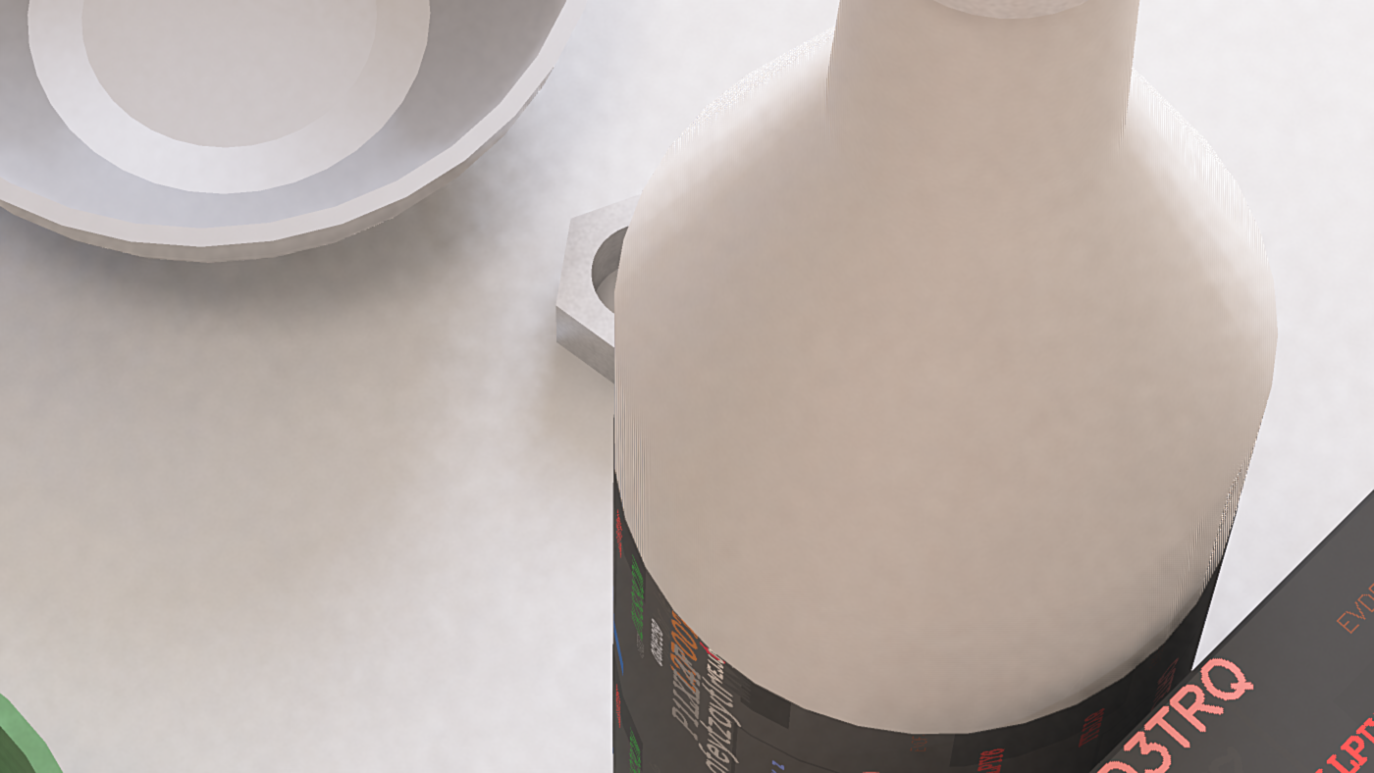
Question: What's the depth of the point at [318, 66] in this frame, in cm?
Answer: Estimated at 80.7 centimetres.

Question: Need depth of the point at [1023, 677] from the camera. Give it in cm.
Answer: The point at [1023, 677] sits about 59.4 centimetres away.

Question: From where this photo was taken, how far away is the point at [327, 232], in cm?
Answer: I'd say 75.5 centimetres.

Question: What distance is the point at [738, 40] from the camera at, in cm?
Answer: Depth: 81.5 centimetres.

